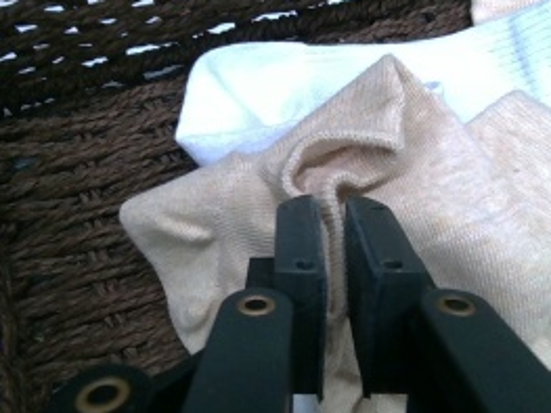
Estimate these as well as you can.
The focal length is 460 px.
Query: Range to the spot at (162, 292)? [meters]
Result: About 0.153 meters from the camera.
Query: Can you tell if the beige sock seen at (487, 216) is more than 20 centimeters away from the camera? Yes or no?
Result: No.
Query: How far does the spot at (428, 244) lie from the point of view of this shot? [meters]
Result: Roughly 0.106 meters.
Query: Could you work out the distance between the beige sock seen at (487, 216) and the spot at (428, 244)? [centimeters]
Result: Roughly 1.5 centimeters in a straight line.
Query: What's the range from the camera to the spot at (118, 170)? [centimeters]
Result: 16.7 centimeters from the camera.
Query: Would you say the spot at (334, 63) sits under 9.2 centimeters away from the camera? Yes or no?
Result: No.
